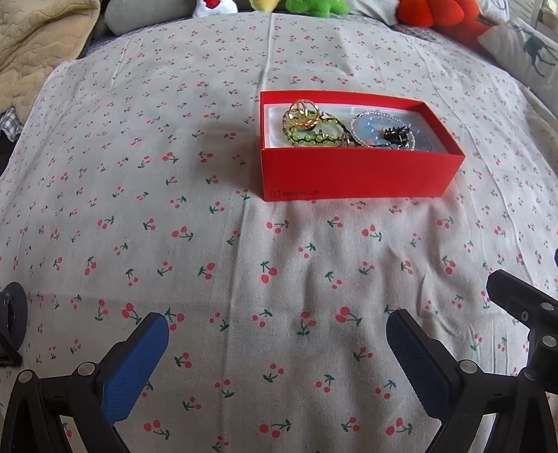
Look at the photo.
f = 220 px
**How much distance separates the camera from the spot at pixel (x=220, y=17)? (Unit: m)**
0.375 m

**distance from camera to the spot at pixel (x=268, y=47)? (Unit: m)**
0.357 m

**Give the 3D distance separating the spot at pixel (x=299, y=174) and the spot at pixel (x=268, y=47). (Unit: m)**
0.325 m

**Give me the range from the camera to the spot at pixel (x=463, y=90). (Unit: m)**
0.341 m

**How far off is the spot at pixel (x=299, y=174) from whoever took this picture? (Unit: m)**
0.193 m

